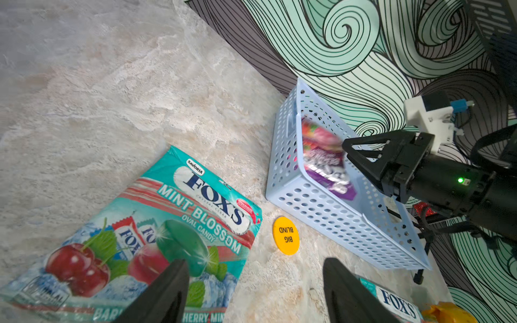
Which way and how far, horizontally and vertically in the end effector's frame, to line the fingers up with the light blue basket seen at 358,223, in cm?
right 15.2 cm, then down 10.7 cm
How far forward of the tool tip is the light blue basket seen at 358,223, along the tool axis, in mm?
139 mm
